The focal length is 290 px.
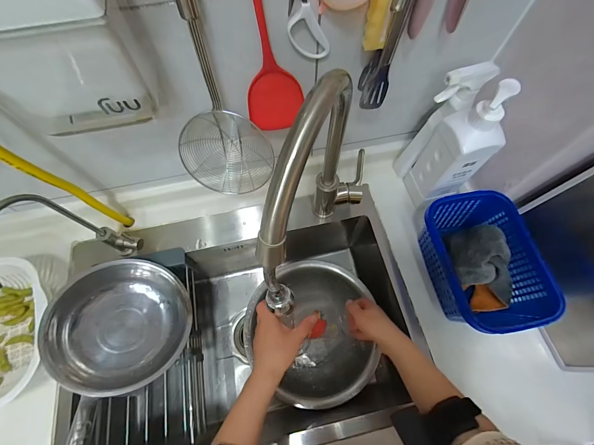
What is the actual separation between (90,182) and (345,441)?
67.8 cm

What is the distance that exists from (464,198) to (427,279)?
0.17 m

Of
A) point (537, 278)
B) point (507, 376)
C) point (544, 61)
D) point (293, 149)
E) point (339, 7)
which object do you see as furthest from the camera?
point (507, 376)

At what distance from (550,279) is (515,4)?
1.346ft

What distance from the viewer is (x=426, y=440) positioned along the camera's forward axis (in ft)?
1.10

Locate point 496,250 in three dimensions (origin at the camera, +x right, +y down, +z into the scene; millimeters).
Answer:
(297, 42, 425)

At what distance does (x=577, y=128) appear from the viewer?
37.7cm

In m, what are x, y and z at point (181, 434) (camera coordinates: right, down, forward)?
(-0.213, 0.390, 0.526)

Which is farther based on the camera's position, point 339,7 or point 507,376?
point 507,376

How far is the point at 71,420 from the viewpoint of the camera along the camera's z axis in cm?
47.1

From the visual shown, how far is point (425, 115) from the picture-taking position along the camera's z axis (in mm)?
571

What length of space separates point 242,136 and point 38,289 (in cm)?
42.9

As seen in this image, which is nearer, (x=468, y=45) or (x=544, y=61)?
(x=544, y=61)

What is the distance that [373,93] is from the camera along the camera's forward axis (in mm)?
437

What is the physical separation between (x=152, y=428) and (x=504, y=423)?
0.63 meters

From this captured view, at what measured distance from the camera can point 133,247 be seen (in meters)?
0.55

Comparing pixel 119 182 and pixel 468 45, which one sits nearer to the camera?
pixel 468 45

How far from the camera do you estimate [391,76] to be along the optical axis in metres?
0.47

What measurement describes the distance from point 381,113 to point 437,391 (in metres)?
0.46

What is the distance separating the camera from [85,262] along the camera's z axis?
598mm

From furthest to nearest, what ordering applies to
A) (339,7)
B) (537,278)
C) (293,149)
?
1. (537,278)
2. (339,7)
3. (293,149)

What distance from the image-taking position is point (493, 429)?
0.33m

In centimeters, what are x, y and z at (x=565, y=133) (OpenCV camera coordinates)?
(36.7, -12.2, 39.2)
